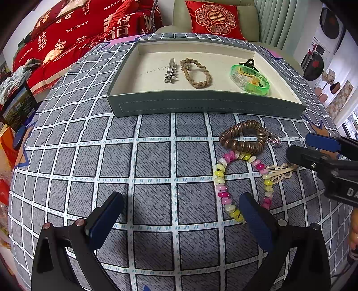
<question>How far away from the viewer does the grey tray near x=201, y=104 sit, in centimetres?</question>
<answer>14.8</answer>
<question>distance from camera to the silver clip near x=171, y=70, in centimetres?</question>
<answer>18.8</answer>
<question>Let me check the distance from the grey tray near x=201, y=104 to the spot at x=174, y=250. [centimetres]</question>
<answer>14.9</answer>
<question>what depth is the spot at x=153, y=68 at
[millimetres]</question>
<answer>205</answer>
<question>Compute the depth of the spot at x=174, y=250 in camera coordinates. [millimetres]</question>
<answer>93</answer>
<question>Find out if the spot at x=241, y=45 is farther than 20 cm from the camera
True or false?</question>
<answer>true</answer>
